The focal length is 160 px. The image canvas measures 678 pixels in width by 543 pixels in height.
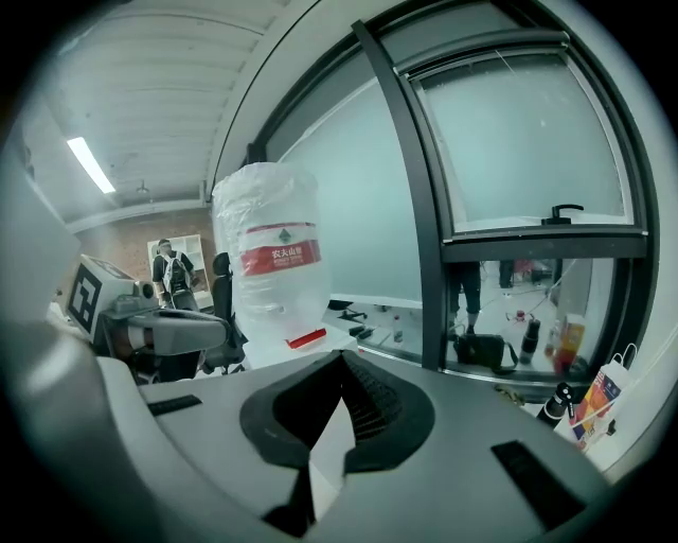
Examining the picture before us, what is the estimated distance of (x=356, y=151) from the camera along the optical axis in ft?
2.367

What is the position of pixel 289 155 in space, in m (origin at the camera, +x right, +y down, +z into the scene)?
(-0.427, -0.970, 1.115)

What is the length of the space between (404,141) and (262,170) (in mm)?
544

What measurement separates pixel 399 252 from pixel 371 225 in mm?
201

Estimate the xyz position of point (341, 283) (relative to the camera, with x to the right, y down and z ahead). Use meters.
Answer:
(0.002, 0.071, 1.012)

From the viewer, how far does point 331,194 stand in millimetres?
910

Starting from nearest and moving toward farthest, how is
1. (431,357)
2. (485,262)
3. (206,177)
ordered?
(485,262) < (431,357) < (206,177)

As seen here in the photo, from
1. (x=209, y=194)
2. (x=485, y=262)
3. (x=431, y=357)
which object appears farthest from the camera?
(x=209, y=194)

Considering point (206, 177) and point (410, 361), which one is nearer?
point (410, 361)

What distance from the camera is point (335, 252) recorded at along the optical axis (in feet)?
3.244

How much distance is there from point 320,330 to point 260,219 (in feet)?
1.055

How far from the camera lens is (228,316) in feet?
3.520

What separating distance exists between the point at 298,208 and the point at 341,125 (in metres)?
0.813

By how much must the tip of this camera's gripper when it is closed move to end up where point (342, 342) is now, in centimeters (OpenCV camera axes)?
(1.1, 14.8, 33.4)

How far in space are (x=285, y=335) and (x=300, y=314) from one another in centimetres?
7.5

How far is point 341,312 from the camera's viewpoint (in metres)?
1.264

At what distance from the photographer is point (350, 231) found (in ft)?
2.870

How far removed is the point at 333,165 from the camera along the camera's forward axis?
846mm

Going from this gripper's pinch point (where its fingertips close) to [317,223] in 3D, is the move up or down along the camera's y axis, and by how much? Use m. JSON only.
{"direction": "up", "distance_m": 0.185}

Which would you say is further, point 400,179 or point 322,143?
point 322,143

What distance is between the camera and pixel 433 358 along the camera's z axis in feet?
1.920

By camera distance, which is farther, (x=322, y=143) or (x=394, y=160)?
(x=322, y=143)

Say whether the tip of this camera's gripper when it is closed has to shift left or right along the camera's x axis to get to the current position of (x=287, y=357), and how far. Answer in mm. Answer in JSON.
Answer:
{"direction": "left", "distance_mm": 132}

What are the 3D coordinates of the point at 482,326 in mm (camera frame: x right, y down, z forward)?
(686, 260, 606)

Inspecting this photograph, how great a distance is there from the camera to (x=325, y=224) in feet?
3.259

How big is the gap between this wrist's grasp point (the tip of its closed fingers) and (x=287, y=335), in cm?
32.7

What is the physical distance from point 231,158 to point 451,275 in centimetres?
277.4
